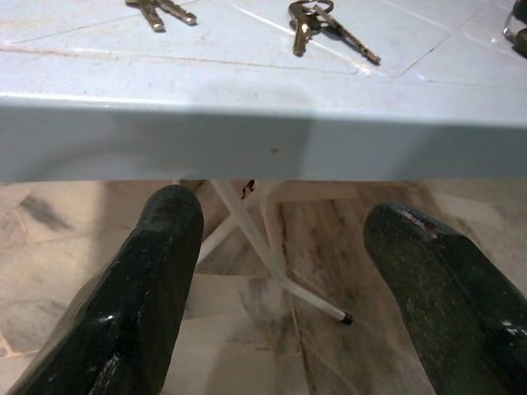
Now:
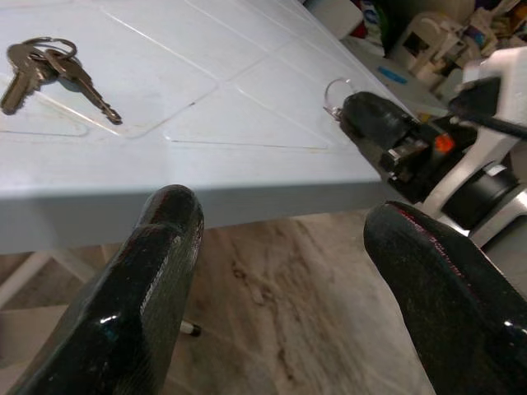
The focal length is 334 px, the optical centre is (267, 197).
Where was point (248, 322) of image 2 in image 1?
[401, 320]
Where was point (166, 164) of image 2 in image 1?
[430, 100]
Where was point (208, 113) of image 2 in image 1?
[450, 58]
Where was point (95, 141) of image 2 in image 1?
[365, 78]
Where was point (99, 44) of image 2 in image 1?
[339, 4]
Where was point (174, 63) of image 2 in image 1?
[402, 17]
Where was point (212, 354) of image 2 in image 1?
[362, 345]
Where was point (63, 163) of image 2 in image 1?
[348, 93]
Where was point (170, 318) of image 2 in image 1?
on the gripper
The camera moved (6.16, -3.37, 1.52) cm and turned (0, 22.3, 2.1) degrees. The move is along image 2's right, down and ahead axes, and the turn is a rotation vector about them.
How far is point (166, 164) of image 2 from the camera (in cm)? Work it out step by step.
Same point in image 1: (430, 100)
Lens distortion: small
Without the rotation = (430, 100) rotated by (0, -22.3, -2.1) degrees = (286, 106)
Disparity in x = 286 - 166 = 120 px
Pixels from centre = 286 - 267 = 19 px
Depth = (focal length · move right - pixels from centre · move ahead) / disparity = (334 · 6.16 - 19 · 1.52) / 120 = (2057.44 - 28.88) / 120 = 2028.56 / 120 = 16.9 cm
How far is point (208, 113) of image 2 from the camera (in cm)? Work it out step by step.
Same point in image 1: (450, 58)
Lens distortion: small
Without the rotation = (450, 58) rotated by (0, -22.3, -2.1) degrees = (300, 70)
Disparity in x = 300 - 208 = 92 px
Pixels from centre = 300 - 267 = 33 px
Depth = (focal length · move right - pixels from centre · move ahead) / disparity = (334 · 6.16 - 33 · 1.52) / 92 = (2057.44 - 50.16) / 92 = 2007.28 / 92 = 21.8 cm
